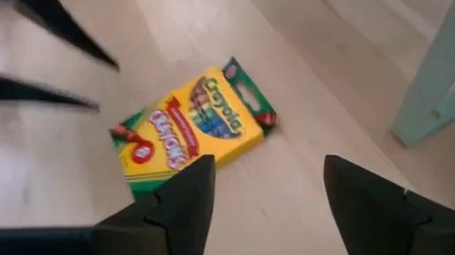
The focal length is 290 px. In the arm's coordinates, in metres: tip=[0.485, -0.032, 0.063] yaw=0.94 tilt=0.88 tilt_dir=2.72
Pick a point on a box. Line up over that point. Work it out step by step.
Box: at (193, 129)
Where the gripper would land: (293, 207)
Error right in the image ≈ -0.065 m
Error up in the image ≈ 0.053 m
Image right, in the arm's axes = (cos(yaw), sin(yaw)) = (cos(0.94), sin(0.94)) = (0.590, 0.808)
Image up, in the arm's axes = (-sin(yaw), cos(yaw)) = (-0.808, 0.590)
Move = error right × image right + error up × image up = -0.065 × (0.590, 0.808) + 0.053 × (-0.808, 0.590) = (-0.081, -0.021) m
Target = tip + move = (0.485, -0.032) + (-0.081, -0.021) = (0.404, -0.053) m
Distance to move = √((-0.081)² + (-0.021)²) = 0.084 m
Lined up already (within 0.02 m)? 0.084 ≥ 0.02, so no
